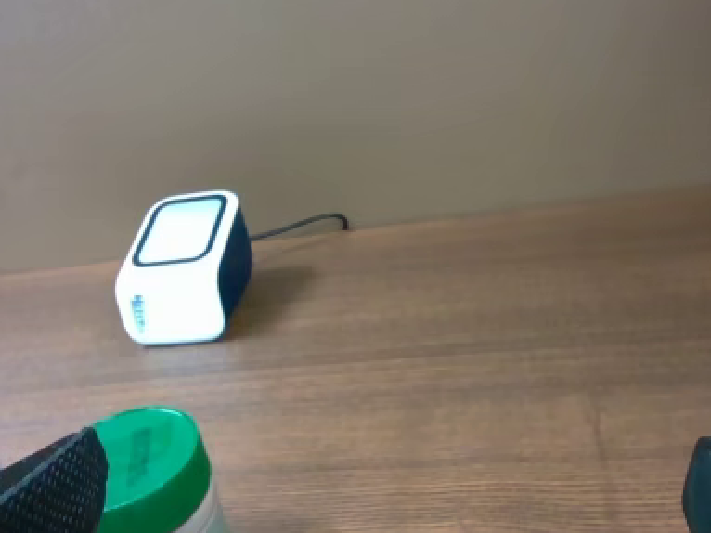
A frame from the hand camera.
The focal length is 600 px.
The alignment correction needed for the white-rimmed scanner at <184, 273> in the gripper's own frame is 16.9 centimeters to the left and 14.9 centimeters down.
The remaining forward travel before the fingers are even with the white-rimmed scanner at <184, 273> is 35.0 centimeters.
